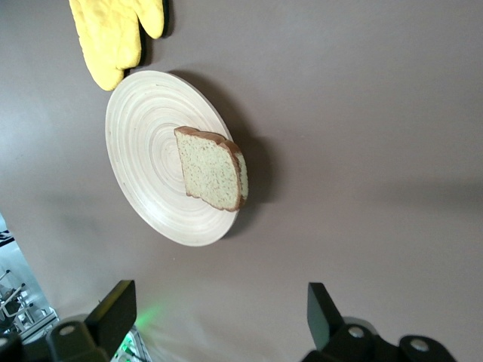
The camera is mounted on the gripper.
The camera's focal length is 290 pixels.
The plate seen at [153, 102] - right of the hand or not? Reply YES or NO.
NO.

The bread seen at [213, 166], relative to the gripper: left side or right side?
Left.

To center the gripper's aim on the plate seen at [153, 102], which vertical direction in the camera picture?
Up.

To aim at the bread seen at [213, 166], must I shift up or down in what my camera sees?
Up.

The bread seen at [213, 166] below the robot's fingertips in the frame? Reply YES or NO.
NO.

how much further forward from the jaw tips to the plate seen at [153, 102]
Around 312 mm.

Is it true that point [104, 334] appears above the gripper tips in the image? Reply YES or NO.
NO.

